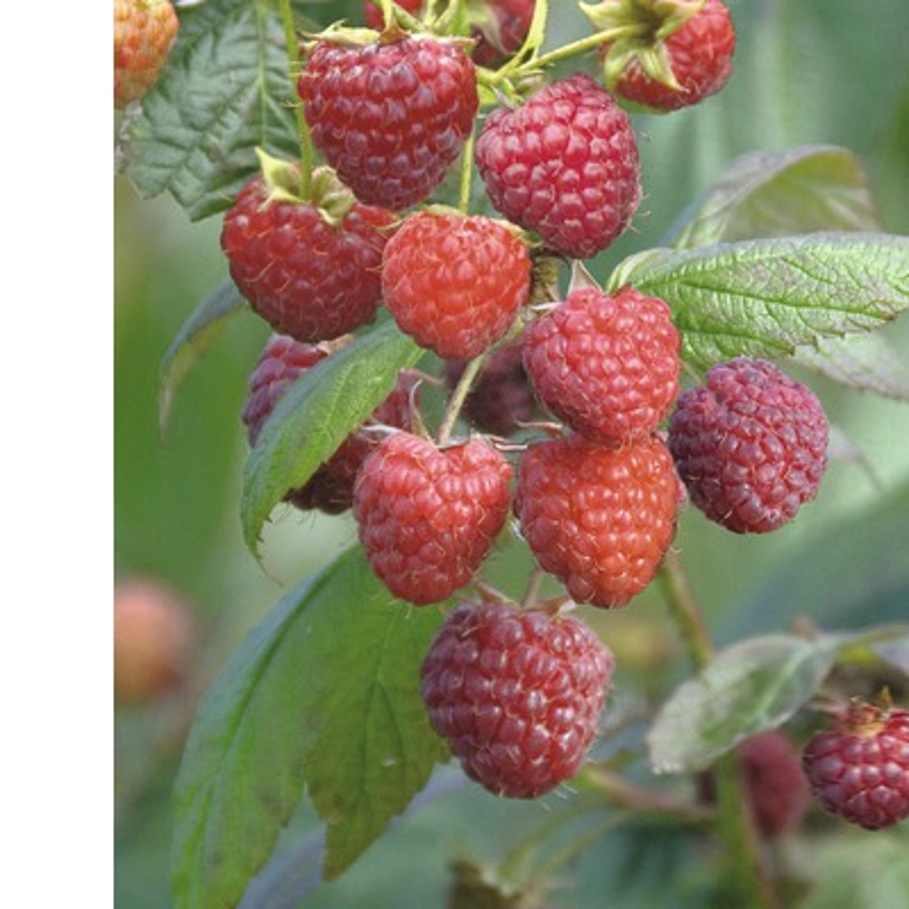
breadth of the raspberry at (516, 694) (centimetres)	2.2
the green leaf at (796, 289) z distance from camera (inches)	15.1
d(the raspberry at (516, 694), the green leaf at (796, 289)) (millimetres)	57
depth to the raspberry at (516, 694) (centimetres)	38.9
